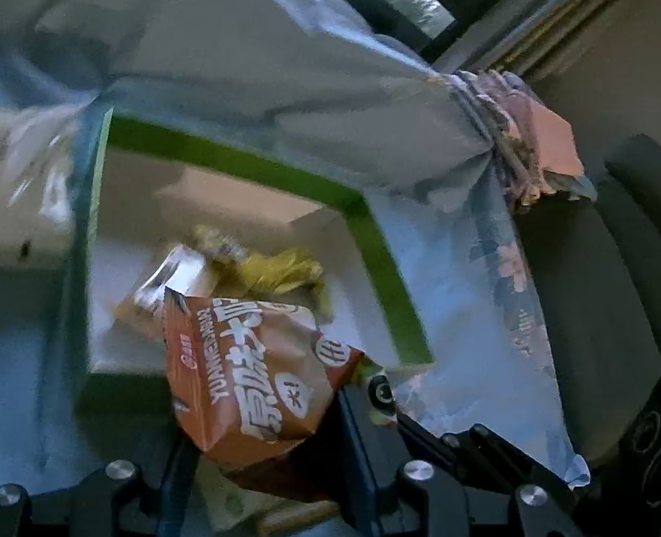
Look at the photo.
### I'm wondering how far the surface at column 151, row 403 is from the surface at column 96, row 69. [inches]
14.9 inches.

### I'm wondering how far the surface at column 443, row 259 is from the surface at column 52, row 334. [inches]
22.2 inches.

### I'm wondering how far the surface at column 312, row 274 is from the surface at column 484, row 238. [inches]
21.8 inches.

### How much distance separates the camera from the surface at column 52, row 334, in inches?
7.6 inches.

